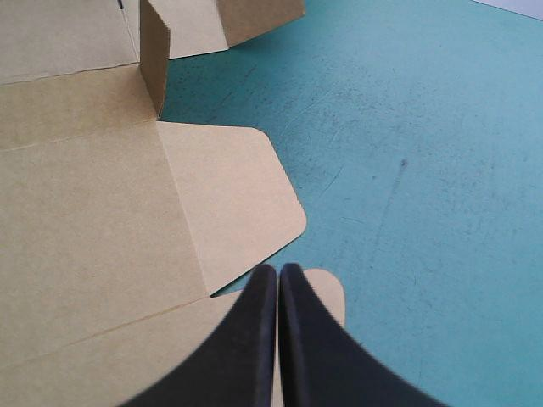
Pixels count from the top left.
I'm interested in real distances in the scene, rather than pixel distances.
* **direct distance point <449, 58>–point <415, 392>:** 53.2 centimetres.
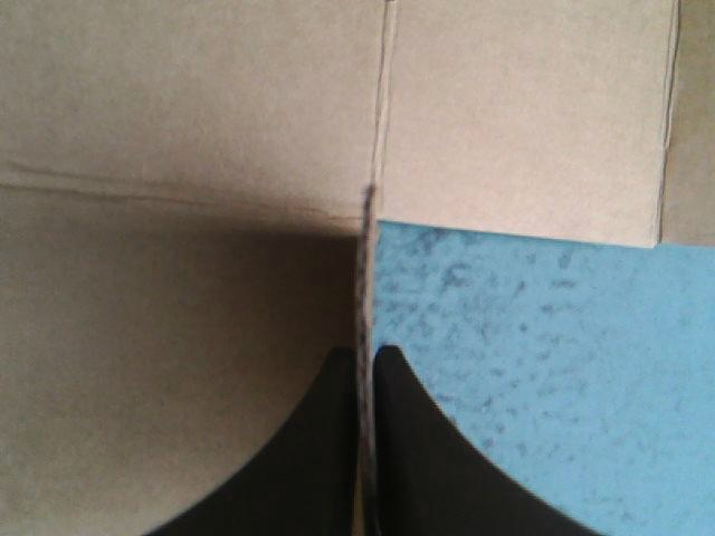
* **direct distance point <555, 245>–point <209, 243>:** 11.4 centimetres.
